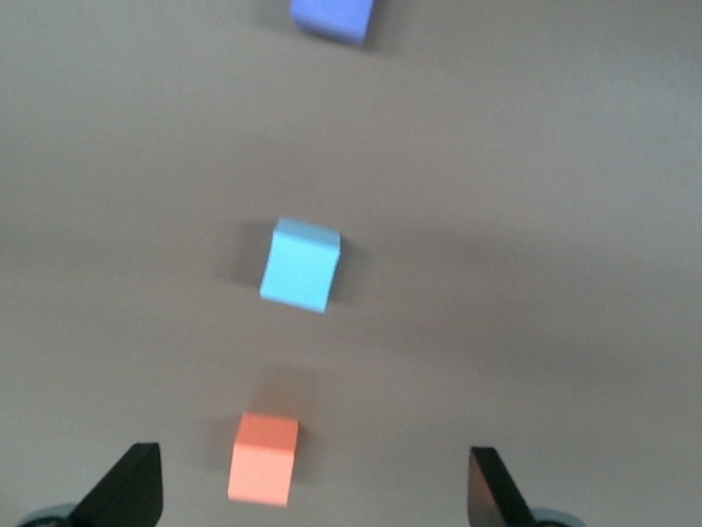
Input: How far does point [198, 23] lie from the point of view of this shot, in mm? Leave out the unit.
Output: 458
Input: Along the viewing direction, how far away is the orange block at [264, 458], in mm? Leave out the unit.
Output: 520
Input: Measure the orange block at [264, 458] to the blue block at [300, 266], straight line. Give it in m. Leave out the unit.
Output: 0.204
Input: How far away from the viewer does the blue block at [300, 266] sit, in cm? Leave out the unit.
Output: 46.3
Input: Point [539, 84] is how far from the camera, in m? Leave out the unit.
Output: 0.483
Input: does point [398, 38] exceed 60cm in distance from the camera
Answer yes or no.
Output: no
